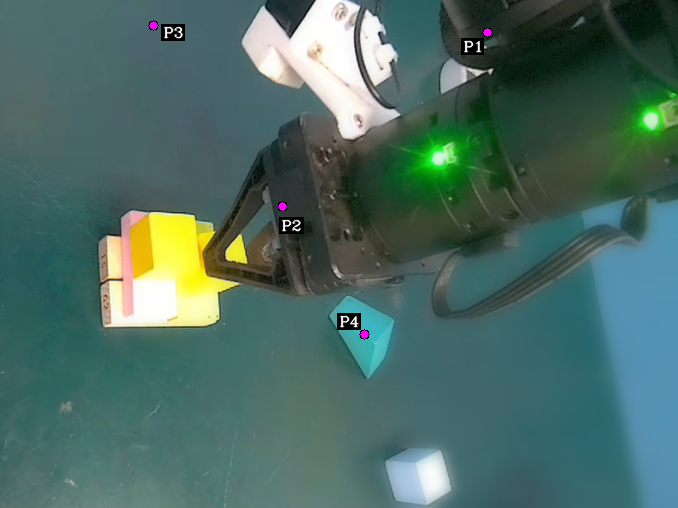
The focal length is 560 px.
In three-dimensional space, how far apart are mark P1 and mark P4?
I get 0.274 meters.

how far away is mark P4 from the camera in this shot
0.449 meters or so.

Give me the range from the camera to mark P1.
Roughly 0.208 meters from the viewpoint.

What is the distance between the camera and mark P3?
Approximately 0.398 meters.

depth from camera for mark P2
Mark P2 sits about 0.236 meters away.

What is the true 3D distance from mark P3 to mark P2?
Around 0.240 meters, point to point.

